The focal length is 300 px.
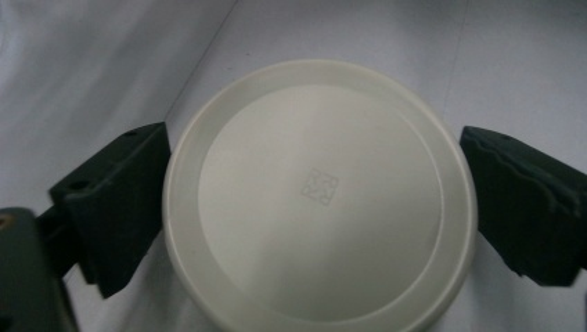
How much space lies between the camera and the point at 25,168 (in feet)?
0.317

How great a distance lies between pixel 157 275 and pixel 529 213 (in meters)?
0.095

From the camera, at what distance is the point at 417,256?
74 mm

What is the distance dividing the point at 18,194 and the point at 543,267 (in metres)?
0.145

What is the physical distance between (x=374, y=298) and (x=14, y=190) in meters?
0.112

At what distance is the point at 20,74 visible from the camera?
10.9 centimetres

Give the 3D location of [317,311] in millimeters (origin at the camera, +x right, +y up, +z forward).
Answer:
(6, -34, 69)

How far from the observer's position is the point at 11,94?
4.17 inches

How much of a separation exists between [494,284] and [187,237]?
0.088 meters

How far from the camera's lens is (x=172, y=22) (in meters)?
0.119

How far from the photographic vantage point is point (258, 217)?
78 millimetres

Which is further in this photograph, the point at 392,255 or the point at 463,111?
the point at 463,111

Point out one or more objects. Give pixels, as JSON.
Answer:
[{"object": "white round lid", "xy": [319, 198]}]

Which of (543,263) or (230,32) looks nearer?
(543,263)

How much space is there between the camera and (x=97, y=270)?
0.063 metres

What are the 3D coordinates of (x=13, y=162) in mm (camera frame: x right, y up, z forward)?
(-92, 1, 97)

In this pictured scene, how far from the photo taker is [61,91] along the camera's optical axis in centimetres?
10.7

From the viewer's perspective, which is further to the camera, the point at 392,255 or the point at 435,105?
the point at 435,105
